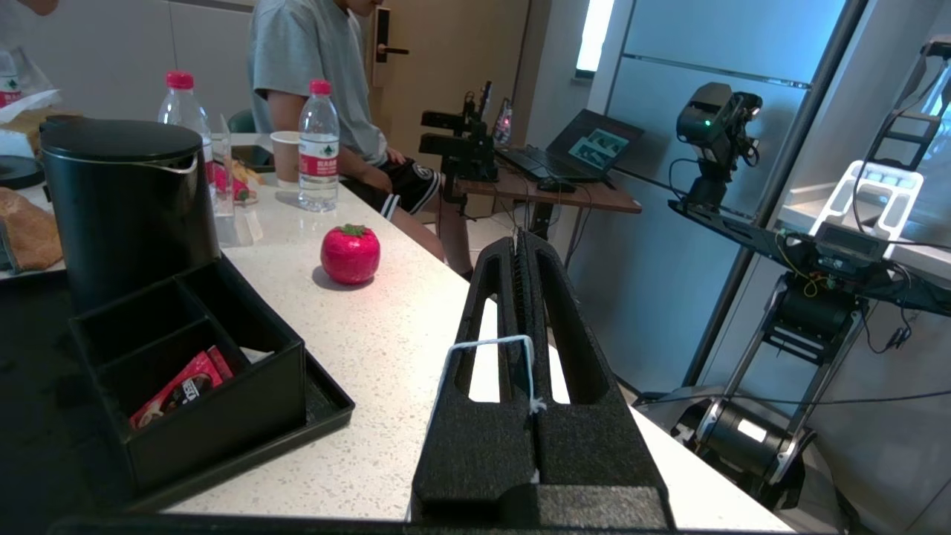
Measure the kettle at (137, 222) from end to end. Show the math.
Physical size ~ 16.1 cm
Edges: (116, 120), (150, 283)
Size in the image = sqrt((150 - 116)**2 + (283 - 120)**2) = 167 px
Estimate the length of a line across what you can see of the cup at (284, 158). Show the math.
Physical size ~ 10.1 cm
Edges: (284, 131), (284, 186)
Size in the image = 186 - 131 = 55 px
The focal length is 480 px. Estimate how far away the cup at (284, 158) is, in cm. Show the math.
Distance = focal length * physical size / size in the image = 480 * 10.1 / 55 = 88.1 cm
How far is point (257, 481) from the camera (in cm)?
34.4
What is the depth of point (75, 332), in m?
0.37
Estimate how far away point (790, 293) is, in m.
1.02
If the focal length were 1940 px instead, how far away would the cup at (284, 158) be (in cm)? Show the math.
Distance = focal length * physical size / size in the image = 1940 * 10.1 / 55 = 356.3 cm
